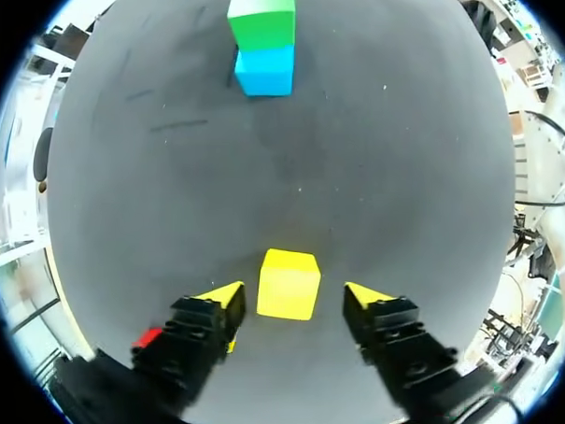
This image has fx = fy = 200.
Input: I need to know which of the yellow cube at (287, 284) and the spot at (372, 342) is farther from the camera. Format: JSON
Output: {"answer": "yellow cube at (287, 284)"}
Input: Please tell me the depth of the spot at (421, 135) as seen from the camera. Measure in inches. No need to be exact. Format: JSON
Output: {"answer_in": 4}
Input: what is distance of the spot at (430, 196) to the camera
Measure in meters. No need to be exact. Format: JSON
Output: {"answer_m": 0.12}
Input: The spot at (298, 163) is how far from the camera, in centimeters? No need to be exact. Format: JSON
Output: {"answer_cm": 12}
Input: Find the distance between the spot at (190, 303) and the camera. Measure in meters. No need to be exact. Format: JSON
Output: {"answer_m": 0.07}
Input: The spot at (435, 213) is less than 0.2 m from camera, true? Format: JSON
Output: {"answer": true}
